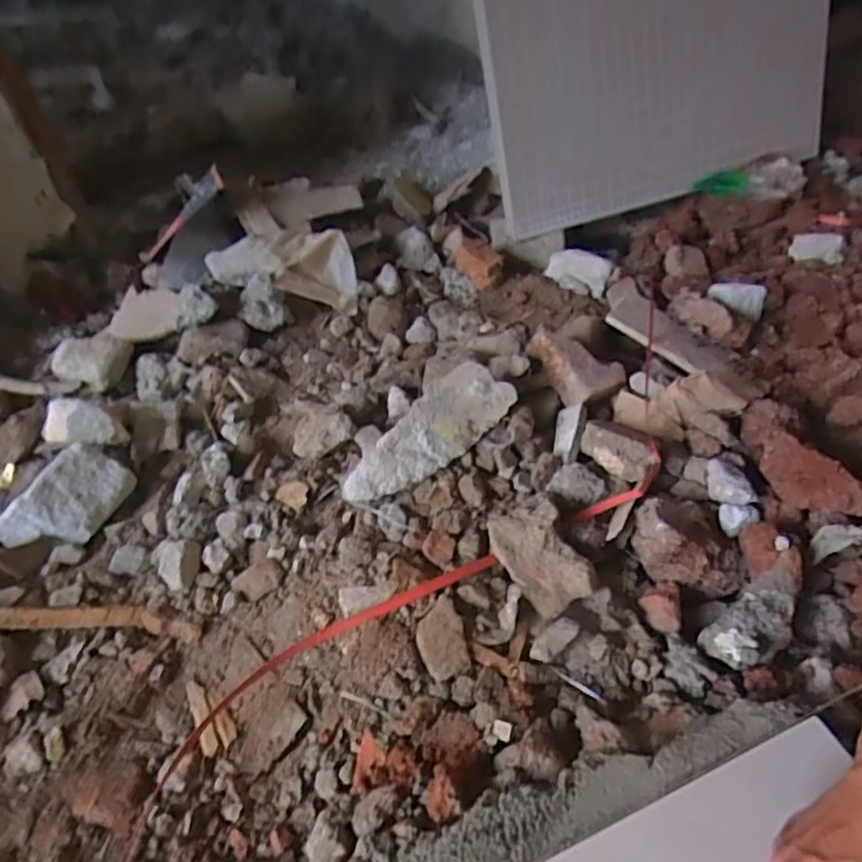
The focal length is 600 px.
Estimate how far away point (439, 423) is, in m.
0.59
